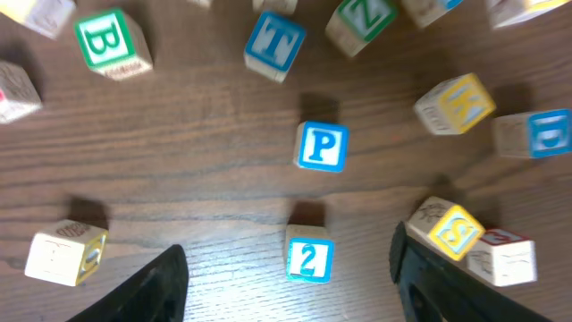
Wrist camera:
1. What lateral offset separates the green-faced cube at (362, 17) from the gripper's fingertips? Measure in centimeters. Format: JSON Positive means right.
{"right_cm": 4.9}
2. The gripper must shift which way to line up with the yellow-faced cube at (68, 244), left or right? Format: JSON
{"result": "left"}
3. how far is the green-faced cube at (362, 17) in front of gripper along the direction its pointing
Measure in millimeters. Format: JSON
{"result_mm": 132}
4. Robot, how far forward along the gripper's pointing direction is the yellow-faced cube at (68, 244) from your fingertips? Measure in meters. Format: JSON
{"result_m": 0.068}
